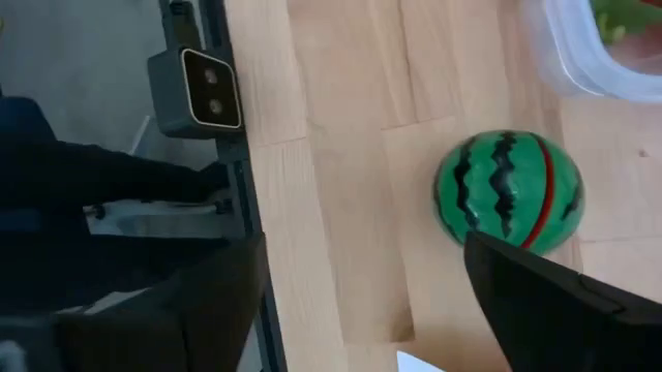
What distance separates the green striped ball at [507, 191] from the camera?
130 mm
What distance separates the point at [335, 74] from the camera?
207 mm
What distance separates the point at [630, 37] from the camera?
157 mm
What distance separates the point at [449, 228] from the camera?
152 mm
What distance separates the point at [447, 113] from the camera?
190 mm
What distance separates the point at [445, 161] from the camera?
157 mm
